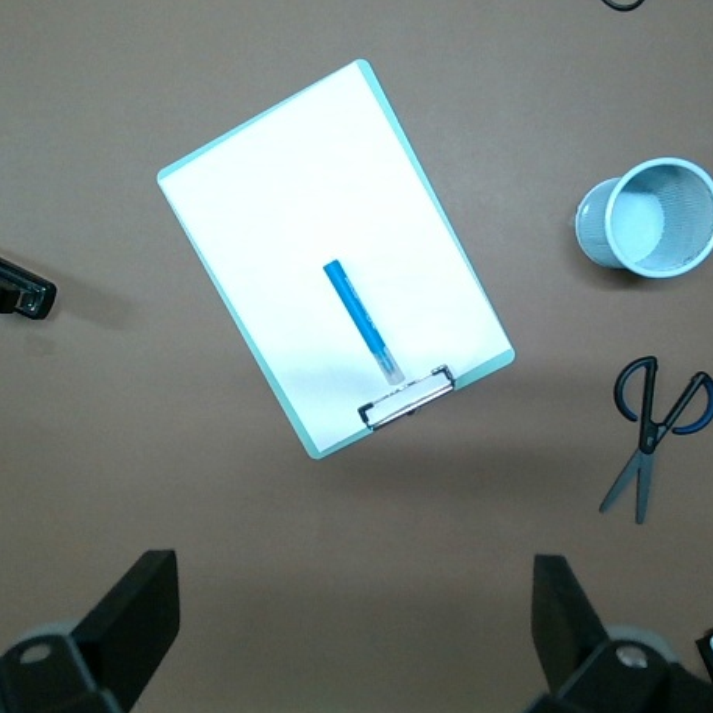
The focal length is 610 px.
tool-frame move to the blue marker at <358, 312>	Left by 2.5 cm, up by 4.9 cm and forward by 40.0 cm.
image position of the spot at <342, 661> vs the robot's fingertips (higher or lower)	Lower.
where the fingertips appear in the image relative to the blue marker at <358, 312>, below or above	Below.
